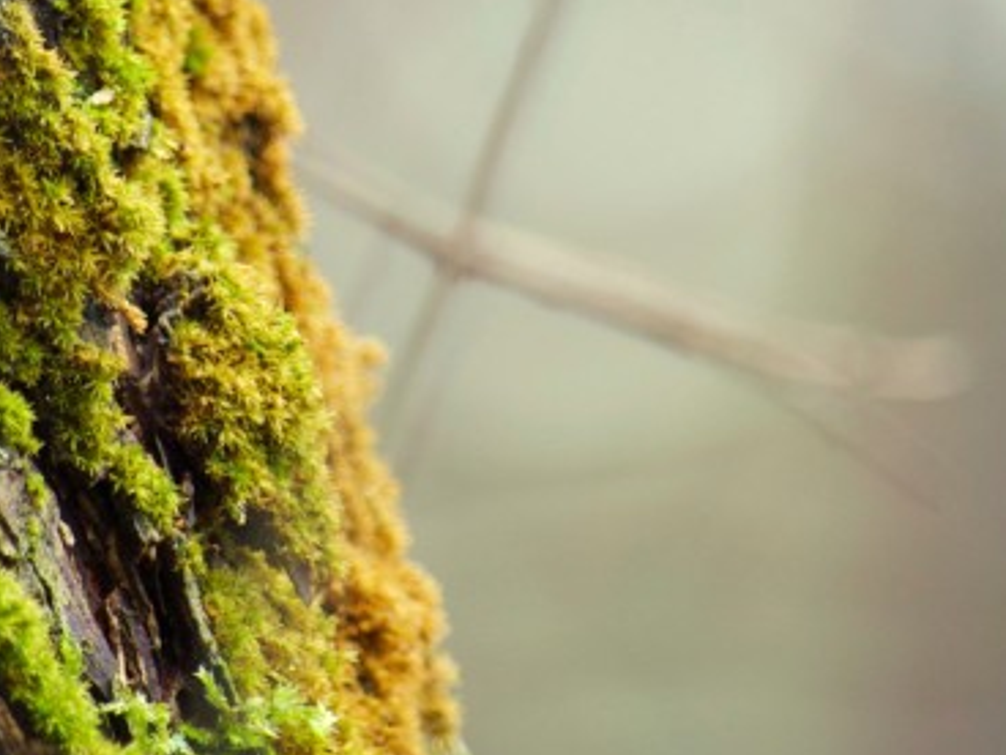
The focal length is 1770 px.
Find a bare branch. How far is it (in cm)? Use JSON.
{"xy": [651, 302], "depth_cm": 35.0}
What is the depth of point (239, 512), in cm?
19.2
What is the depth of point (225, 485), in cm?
19.1
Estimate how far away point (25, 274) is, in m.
0.18
